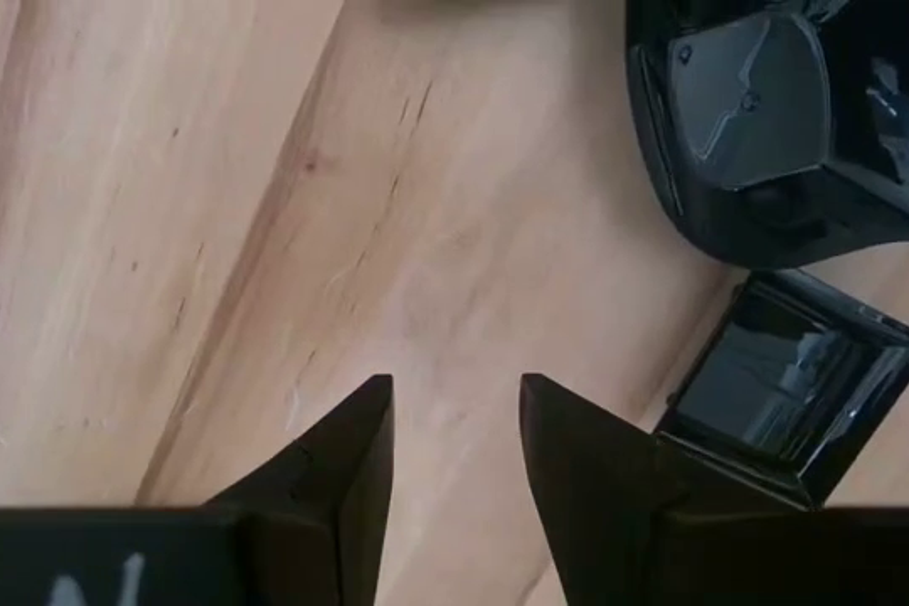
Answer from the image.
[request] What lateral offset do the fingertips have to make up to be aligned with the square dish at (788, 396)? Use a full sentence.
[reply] The sideways correction needed to align the end effector with the square dish at (788, 396) is 4.2 inches to the right.
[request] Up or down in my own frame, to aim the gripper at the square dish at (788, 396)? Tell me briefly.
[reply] Shift down.
